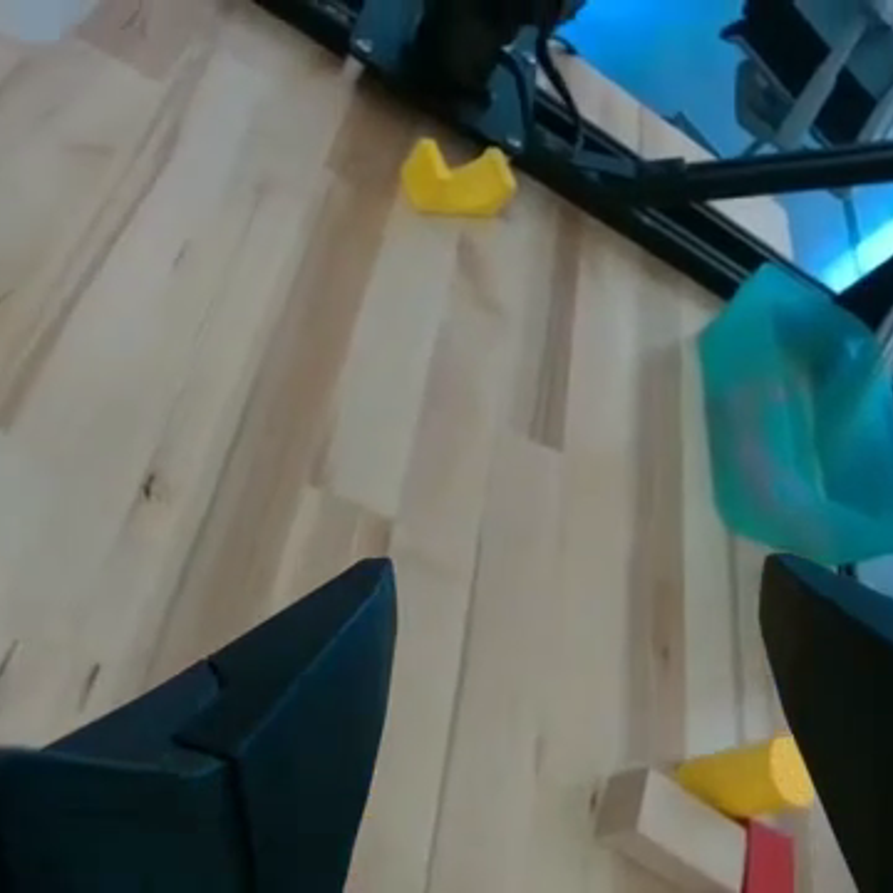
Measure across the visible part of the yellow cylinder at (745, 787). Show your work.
Physical size ≈ 3.0 cm
Opposite edges: (736, 750), (754, 818)
Apparent size = √((754 − 736)² + (818 − 750)²) = 70 px
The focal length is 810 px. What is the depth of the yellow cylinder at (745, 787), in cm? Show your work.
Depth = focal length × physical size / apparent size = 810 × 3.0 / 70 = 34.7 cm
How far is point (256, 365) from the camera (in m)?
0.365
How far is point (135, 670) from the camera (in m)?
0.280
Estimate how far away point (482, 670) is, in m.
0.358
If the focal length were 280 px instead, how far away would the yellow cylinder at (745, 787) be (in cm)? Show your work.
Depth = focal length × physical size / apparent size = 280 × 3.0 / 70 = 12.0 cm
